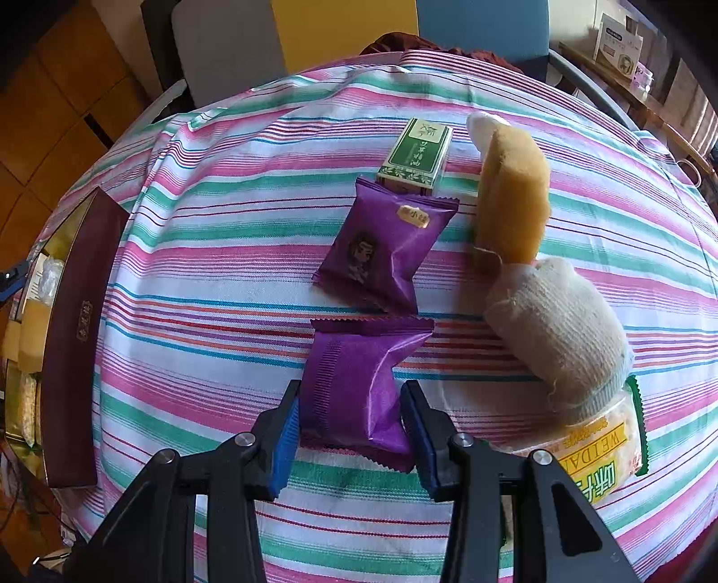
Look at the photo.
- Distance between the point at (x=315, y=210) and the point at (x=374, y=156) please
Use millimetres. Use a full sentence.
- The estimated distance from the point at (x=374, y=156) to the point at (x=315, y=210) is 64 mm.
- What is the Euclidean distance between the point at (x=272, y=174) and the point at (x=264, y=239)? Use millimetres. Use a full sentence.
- The direct distance between the point at (x=272, y=174) and the point at (x=264, y=239) works out to 63 mm.
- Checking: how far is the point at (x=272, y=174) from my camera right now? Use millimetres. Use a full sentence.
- In camera coordinates, the point at (x=272, y=174) has a depth of 184 mm.
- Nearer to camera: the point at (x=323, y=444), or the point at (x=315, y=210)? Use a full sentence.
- Comparing the point at (x=323, y=444) with the point at (x=315, y=210), the nearer to the camera is the point at (x=323, y=444).
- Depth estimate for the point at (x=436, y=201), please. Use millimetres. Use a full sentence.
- The distance from the camera to the point at (x=436, y=201) is 120 mm.
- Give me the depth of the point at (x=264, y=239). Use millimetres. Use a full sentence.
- Relative to the camera, the point at (x=264, y=239) sits at a depth of 163 mm.
